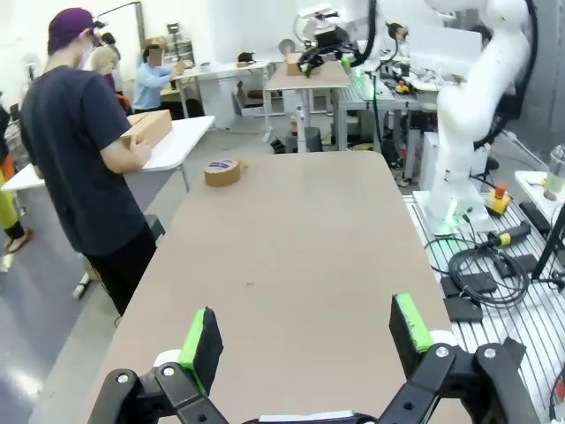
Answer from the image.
Query: How far does the spot at (464, 274) sit from the spot at (184, 142)? I need it in cm. Just the number.
Result: 116.3
Query: Can you see the brown tape roll?
Result: Yep
Query: depth of the spot at (212, 281)
I need it in cm. Just the number.
Result: 61.2
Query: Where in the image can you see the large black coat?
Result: No large black coat in this image
